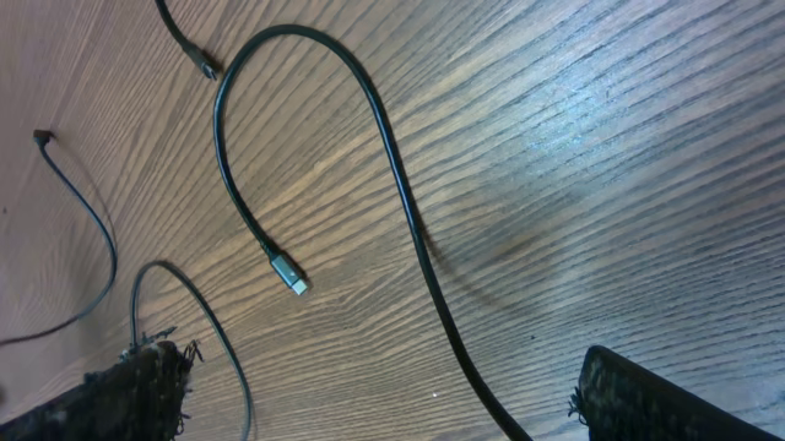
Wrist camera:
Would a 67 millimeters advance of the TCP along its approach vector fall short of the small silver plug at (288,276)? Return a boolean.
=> true
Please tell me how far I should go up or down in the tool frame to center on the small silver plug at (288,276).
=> It's 64 millimeters down.
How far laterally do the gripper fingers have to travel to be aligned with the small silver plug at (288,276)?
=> About 63 millimeters to the left, I think.
